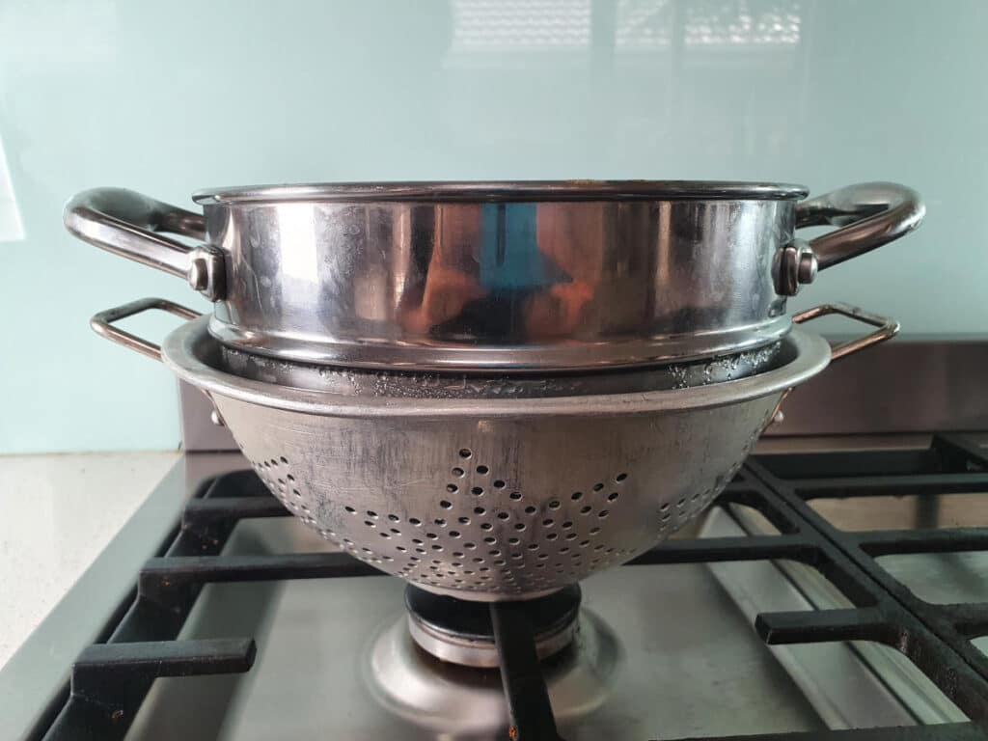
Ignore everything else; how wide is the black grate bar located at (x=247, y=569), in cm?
approx. 1.2 cm
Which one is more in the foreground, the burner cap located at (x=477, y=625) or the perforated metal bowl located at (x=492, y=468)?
the perforated metal bowl
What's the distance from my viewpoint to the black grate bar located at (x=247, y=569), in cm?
approx. 48.6 cm
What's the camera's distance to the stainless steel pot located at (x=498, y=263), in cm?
approx. 33.9 cm
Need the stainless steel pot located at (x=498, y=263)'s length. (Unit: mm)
approx. 292 mm
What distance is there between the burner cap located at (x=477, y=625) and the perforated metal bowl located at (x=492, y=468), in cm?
approx. 13.7 cm
